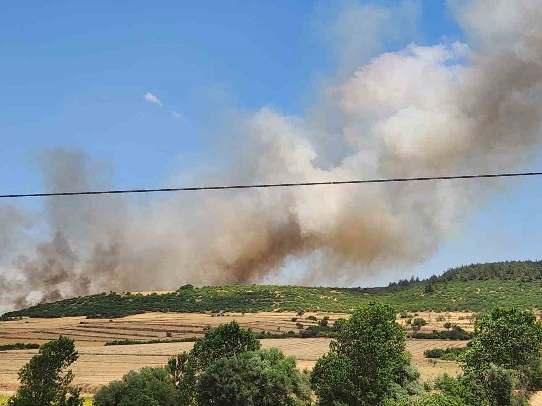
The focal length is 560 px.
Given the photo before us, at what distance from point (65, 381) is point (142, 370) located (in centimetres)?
871

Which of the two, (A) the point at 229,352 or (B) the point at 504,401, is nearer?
(B) the point at 504,401

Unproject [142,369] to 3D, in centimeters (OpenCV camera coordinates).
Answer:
(-1443, 1875, 6285)

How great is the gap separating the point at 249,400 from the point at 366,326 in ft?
48.4

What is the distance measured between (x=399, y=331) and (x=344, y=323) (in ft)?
19.6

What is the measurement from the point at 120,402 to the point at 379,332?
28.2 metres

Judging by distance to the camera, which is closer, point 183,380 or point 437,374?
point 183,380

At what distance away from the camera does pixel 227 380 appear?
58578mm

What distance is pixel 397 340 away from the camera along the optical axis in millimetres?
60622

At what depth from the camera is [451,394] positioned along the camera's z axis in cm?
5371

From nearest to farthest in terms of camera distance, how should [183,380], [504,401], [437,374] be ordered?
[504,401] < [183,380] < [437,374]

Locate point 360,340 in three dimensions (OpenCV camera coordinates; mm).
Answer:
(9627, 14907, 60088)

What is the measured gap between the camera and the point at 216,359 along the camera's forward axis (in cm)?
6360

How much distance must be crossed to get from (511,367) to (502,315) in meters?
5.37

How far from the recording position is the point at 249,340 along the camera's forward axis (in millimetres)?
65141

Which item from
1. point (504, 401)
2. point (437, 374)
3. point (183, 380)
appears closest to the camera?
point (504, 401)

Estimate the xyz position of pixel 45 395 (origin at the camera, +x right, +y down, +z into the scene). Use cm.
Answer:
(-2437, 2095, 6087)

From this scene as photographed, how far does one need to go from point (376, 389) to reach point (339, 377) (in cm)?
385

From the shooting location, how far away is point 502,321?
5809 centimetres

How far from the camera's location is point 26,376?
62328 mm

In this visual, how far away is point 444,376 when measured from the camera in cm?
5798

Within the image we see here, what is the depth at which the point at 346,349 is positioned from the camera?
61.1 meters

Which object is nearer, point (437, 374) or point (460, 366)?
point (460, 366)
